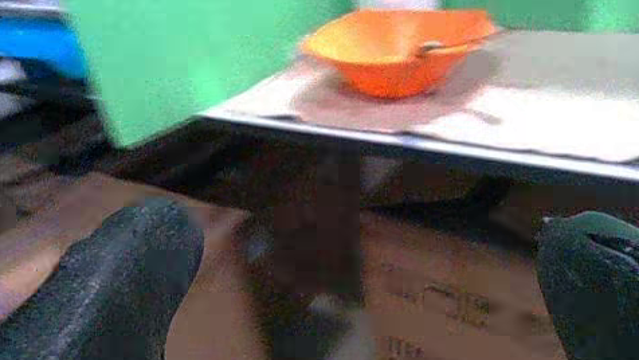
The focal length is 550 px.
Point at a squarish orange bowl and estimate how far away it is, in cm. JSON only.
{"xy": [380, 34], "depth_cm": 62.6}
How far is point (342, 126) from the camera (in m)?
0.504
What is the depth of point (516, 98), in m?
0.512
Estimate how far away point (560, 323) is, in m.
0.092
